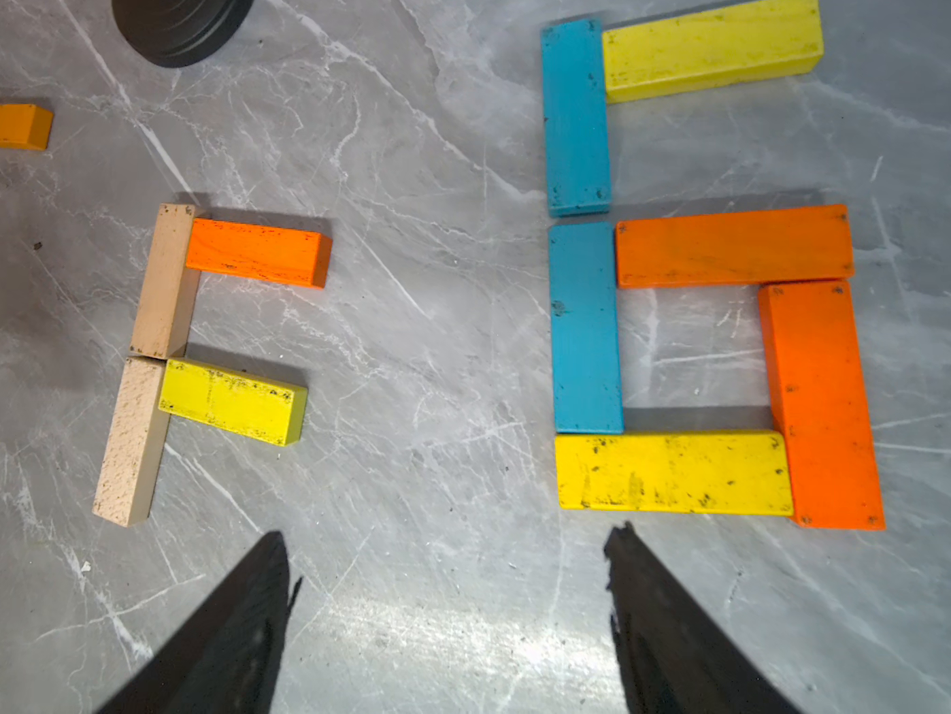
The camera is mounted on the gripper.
Of the two, the yellow wooden bar at (756, 40) and the short orange bar at (262, 252), the farther is the short orange bar.
For the short orange bar at (262, 252), the width is 2.9 cm.
From where the picture was taken, the orange block at (811, 337) is about 18.7 cm away.
Between the orange block at (811, 337) and the short orange bar at (262, 252), the distance is 27.2 cm.
